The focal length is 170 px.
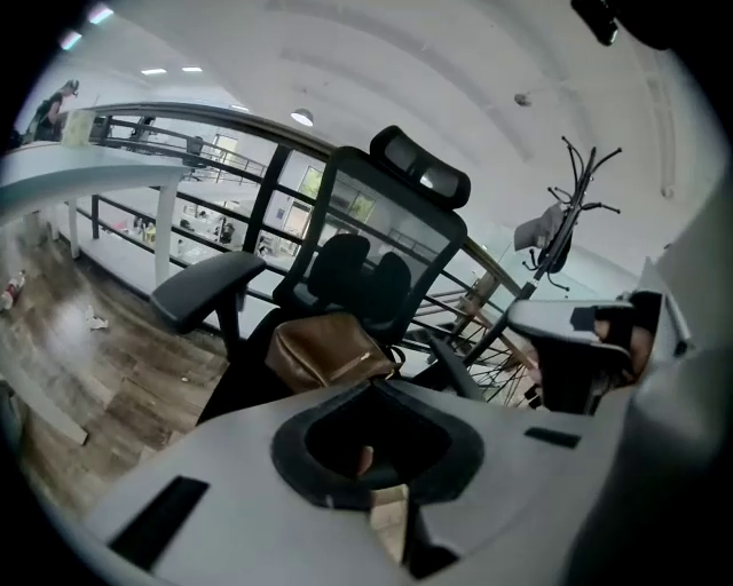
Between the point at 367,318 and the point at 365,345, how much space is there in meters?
0.100

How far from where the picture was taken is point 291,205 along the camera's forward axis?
654mm

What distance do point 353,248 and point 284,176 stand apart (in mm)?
458

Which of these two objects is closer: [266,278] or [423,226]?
[423,226]

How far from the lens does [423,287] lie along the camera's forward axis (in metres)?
0.576

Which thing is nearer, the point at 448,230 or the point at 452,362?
the point at 452,362

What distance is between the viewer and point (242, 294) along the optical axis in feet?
2.515

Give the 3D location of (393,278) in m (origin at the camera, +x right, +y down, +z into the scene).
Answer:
(0.081, -0.049, 0.555)

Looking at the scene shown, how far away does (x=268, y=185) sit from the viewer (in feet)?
1.870

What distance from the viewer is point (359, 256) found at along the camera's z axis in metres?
0.517

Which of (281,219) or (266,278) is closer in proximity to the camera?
(281,219)

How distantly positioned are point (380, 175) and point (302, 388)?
59.5cm

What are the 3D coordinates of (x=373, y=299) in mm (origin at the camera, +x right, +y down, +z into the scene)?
(18, 19, 564)

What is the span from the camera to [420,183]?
497 mm

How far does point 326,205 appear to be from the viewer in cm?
45.9

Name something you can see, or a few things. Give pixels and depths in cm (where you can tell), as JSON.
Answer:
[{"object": "bag", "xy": [326, 348], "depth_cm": 38.9}, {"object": "coat rack", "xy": [577, 195]}]

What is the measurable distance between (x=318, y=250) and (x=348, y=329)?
24.8cm

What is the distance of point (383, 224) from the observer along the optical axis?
0.511 meters
